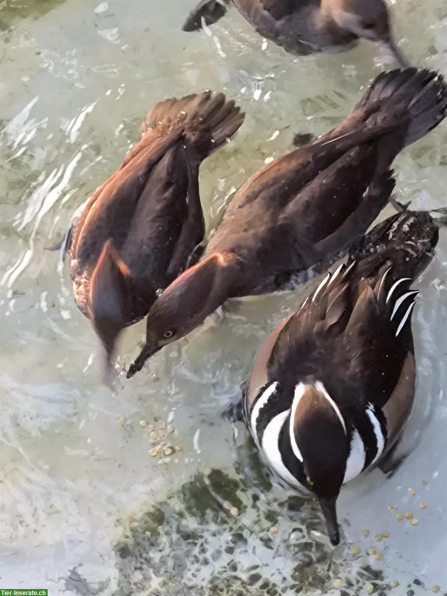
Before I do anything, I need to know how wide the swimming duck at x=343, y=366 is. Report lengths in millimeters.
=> The breadth of the swimming duck at x=343, y=366 is about 166 mm.
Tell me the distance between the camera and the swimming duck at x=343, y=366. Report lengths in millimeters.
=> The depth of the swimming duck at x=343, y=366 is 913 mm.
